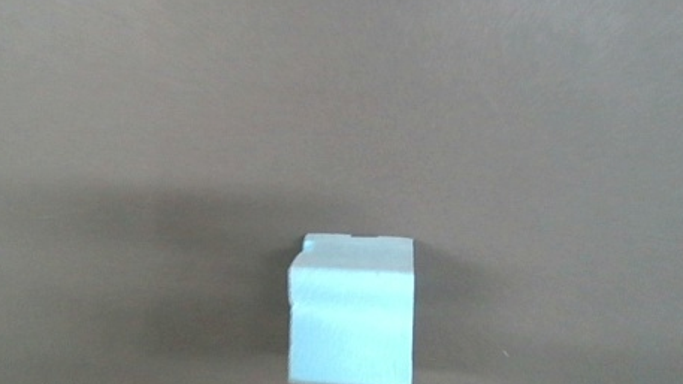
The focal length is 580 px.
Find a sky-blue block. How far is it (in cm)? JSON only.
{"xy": [350, 283], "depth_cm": 25.5}
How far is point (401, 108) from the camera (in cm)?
31.2
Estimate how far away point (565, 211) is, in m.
0.307
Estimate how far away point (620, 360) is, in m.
0.317
